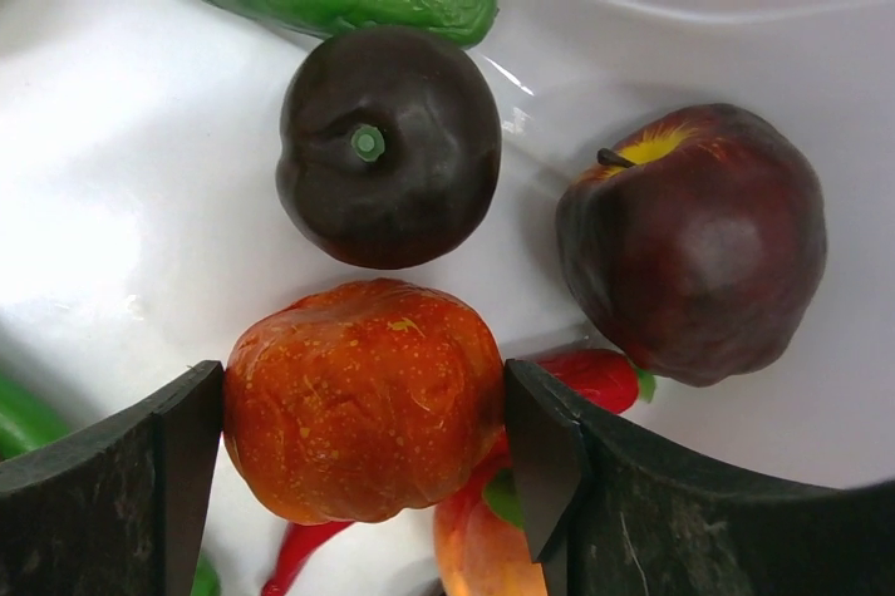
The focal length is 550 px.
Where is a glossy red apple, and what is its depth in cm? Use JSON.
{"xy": [692, 237], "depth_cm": 13.8}
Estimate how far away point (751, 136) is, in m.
0.142
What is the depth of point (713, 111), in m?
0.155
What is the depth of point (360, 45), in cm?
12.8
